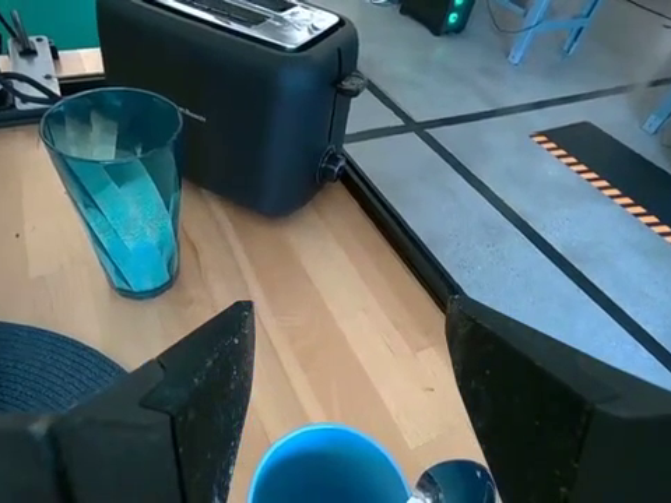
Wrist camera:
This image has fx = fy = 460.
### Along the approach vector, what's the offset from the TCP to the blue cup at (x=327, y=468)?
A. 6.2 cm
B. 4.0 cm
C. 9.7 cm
C

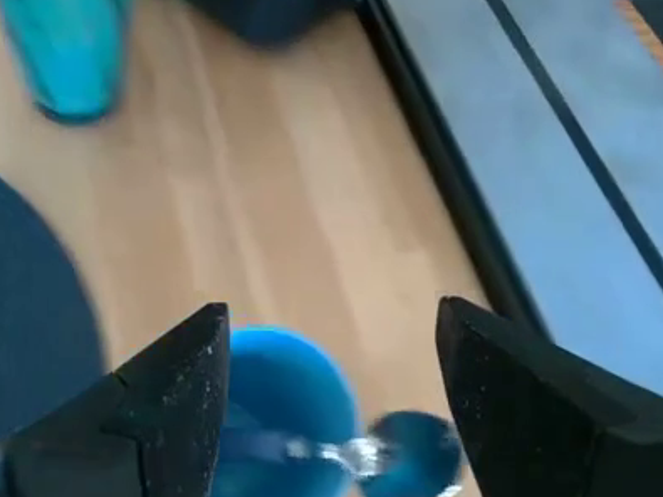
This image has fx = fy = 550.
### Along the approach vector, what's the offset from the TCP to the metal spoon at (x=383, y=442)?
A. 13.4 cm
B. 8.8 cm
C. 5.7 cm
C

